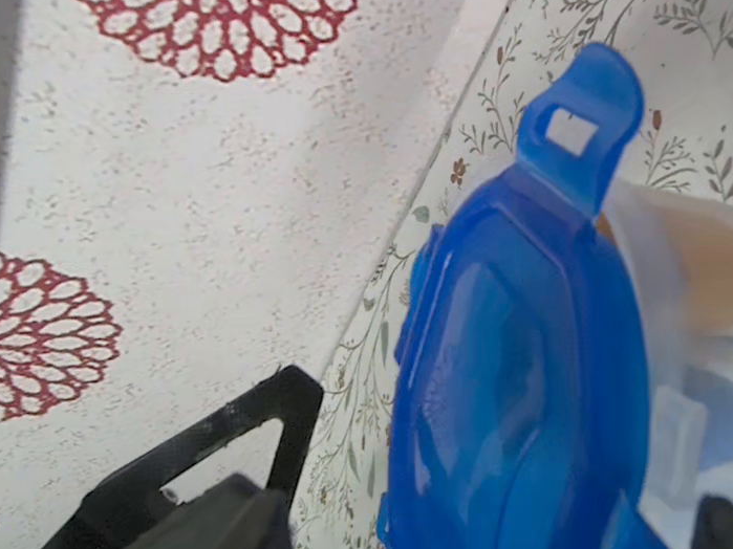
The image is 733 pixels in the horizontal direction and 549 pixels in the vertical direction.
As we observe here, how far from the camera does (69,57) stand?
45.9 cm

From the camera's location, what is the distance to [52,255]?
0.58 meters

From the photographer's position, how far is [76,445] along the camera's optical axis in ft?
2.52

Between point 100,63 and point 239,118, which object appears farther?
point 239,118

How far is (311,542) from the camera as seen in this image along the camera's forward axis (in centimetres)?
67.6

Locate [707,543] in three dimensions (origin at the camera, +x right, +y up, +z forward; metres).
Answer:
(0.044, -0.031, 0.090)

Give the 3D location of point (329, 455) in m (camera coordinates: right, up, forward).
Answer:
(-0.025, -0.138, 0.654)

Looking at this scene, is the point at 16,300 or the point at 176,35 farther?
the point at 16,300

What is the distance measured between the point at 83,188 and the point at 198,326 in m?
0.18

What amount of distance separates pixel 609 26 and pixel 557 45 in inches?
1.79

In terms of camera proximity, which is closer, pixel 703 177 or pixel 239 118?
pixel 703 177

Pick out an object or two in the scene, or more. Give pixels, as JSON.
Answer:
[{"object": "blue four-tab lid", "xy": [505, 383]}]

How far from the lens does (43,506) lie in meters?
0.83

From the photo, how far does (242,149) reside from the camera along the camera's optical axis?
1.754ft

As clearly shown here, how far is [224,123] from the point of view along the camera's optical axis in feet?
1.69

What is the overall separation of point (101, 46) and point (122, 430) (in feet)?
1.35

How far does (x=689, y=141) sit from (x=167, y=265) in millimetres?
447

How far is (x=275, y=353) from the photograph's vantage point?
723 mm
